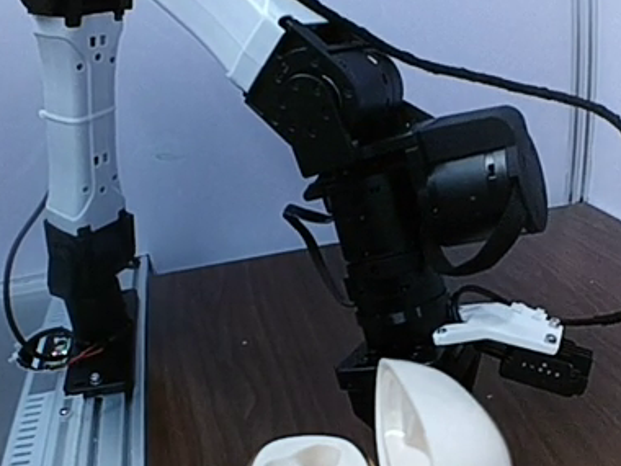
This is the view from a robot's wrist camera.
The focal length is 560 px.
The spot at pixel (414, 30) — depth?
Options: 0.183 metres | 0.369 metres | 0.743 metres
0.743 metres
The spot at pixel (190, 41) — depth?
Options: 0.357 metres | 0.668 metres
0.668 metres
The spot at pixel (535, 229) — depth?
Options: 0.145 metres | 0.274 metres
0.274 metres
